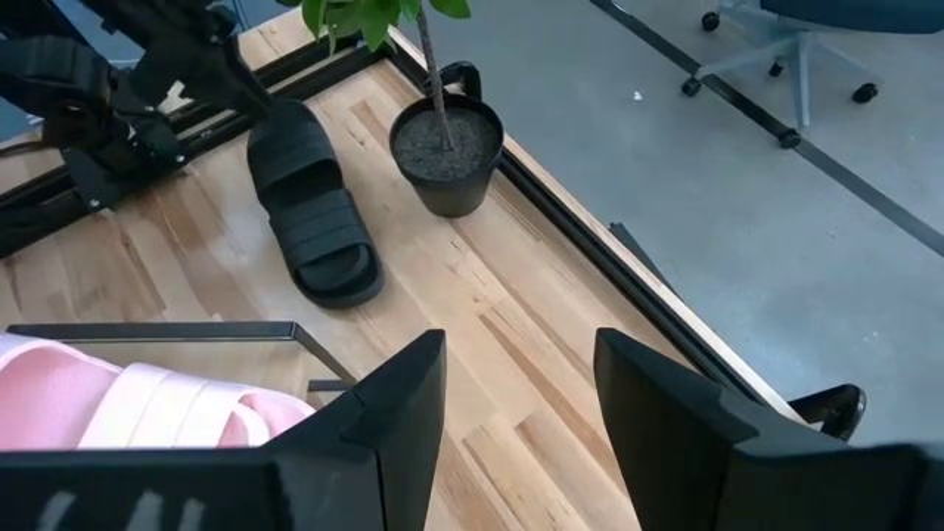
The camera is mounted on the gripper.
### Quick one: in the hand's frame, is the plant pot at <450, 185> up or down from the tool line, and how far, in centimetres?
The up/down move of the end effector in its own frame that lines it up with the plant pot at <450, 185> is 4.0 cm down.

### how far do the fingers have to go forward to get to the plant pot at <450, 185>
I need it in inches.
About 15.6 in, forward only.

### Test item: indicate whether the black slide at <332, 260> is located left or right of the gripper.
The black slide at <332, 260>? left.

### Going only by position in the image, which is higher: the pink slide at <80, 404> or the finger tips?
The finger tips are higher in the image.

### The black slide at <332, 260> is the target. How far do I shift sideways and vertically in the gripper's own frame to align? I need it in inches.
It's 6.6 in to the left and 4.6 in down.

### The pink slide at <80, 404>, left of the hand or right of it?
Pretty sure it's left.

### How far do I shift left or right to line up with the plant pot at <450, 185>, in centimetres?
Just about 4.3 cm to the left.

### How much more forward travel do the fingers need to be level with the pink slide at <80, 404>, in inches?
About 5.4 in along the axis.

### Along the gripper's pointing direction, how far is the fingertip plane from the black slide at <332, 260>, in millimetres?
The black slide at <332, 260>: 379 mm.

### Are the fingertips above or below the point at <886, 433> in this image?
The fingertips appear above the point at <886, 433> in the image.

